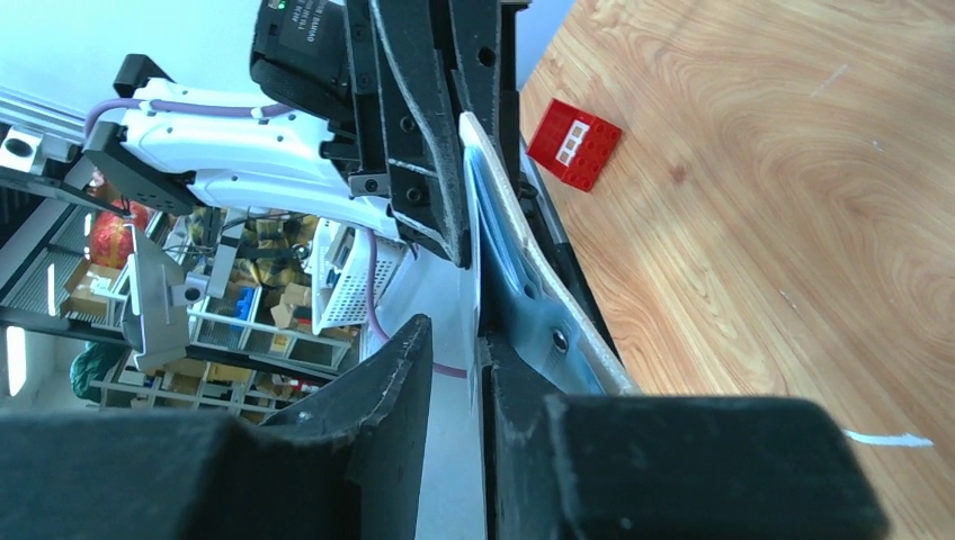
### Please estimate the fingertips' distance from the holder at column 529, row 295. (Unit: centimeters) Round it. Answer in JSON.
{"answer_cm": 3}

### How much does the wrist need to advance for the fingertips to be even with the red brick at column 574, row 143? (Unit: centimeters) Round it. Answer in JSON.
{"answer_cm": 29}

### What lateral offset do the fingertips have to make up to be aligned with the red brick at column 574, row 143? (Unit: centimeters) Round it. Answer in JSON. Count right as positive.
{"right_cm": 10}

